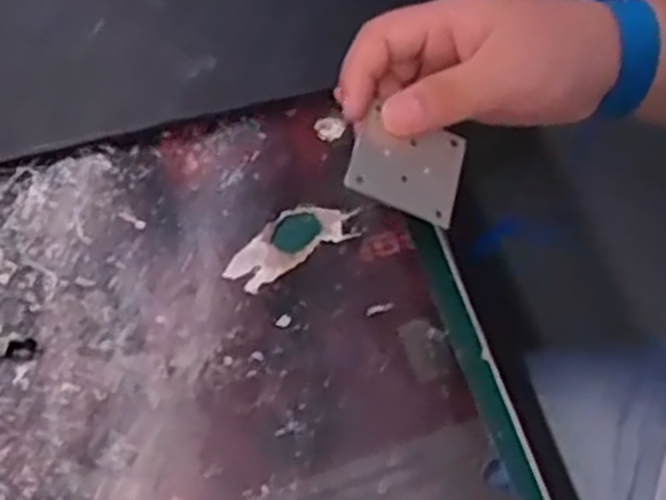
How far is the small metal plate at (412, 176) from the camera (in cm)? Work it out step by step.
Edges: (352, 151), (459, 185)
True size: about 4.4 cm
Size in the image = sqrt((459 - 352)^2 + (185 - 151)^2) = 112 px
Focal length: about 870 px
Distance = focal length * true size / size in the image = 870 * 4.4 / 112 = 34.2 cm
